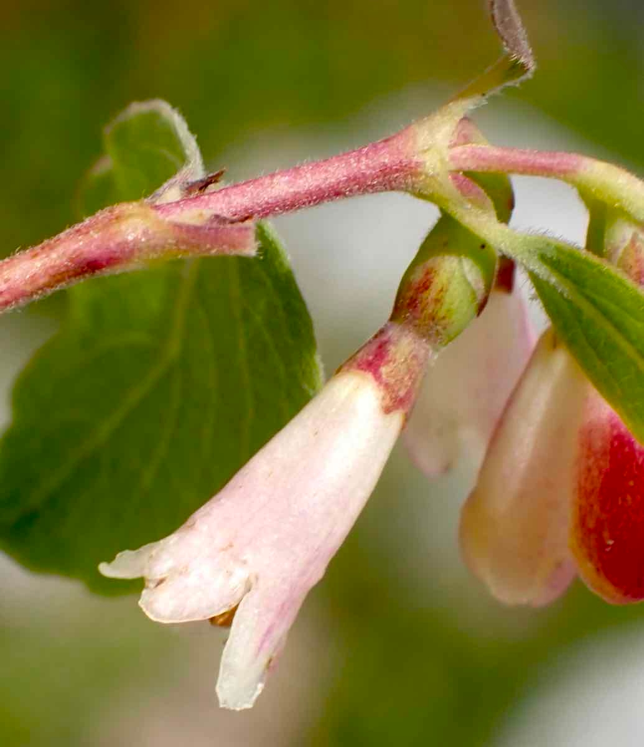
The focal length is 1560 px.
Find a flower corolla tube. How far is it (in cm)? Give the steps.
Position in the image: (282, 514)
Edge pixels: (183, 621), (417, 337)
Apparent size = sqrt((417 - 183)^2 + (621 - 337)^2) = 368 px
Actual size: about 1.1 cm
Distance from the camera = focal length * actual size / apparent size = 1560 * 1.1 / 368 = 4.7 cm
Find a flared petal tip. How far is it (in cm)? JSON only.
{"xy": [129, 563], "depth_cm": 4.6}
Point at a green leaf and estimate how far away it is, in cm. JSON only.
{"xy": [141, 156], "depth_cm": 5.7}
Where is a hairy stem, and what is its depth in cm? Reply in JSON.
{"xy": [310, 183], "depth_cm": 4.4}
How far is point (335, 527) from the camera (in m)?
0.046
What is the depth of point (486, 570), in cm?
5.7
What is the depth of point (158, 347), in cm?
6.2
